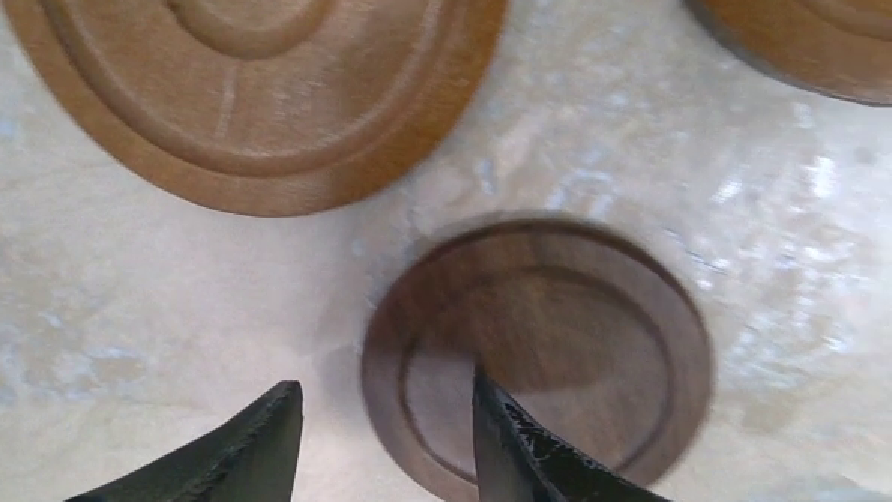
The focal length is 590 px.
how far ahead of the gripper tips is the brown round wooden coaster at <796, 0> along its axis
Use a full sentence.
The brown round wooden coaster at <796, 0> lies ahead of the gripper tips, along the gripper axis, by 1.2 inches.

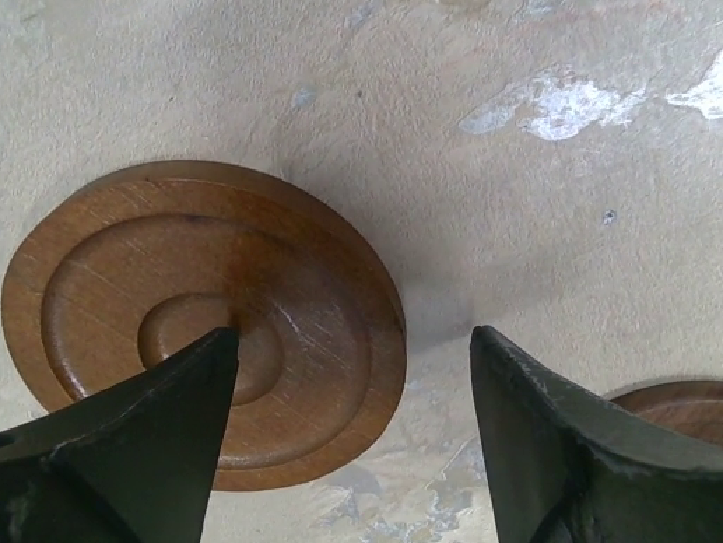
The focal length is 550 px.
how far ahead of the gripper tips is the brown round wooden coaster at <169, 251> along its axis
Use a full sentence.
The brown round wooden coaster at <169, 251> lies ahead of the gripper tips, along the gripper axis, by 0.4 inches.

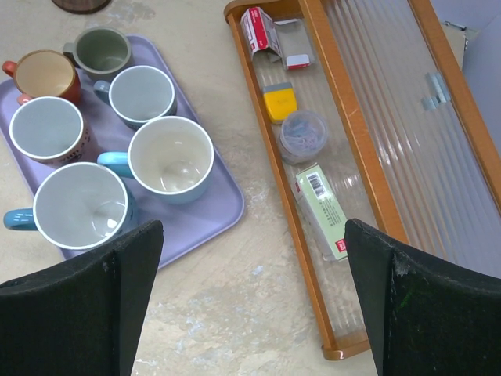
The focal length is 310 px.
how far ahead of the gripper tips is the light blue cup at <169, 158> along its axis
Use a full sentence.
The light blue cup at <169, 158> lies ahead of the gripper tips, along the gripper axis, by 7.4 inches.

